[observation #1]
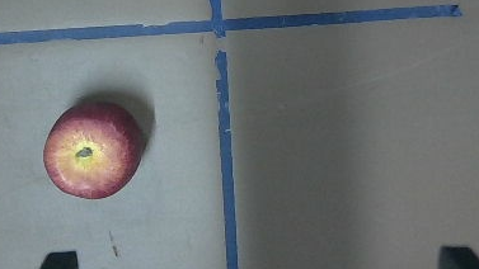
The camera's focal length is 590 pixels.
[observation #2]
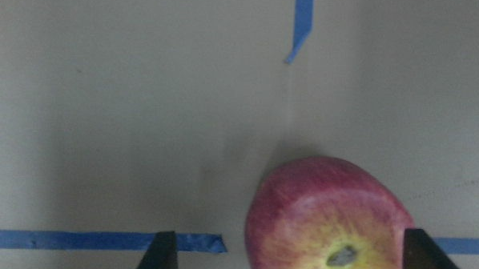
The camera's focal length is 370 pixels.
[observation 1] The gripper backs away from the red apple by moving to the right.
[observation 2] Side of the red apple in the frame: right.
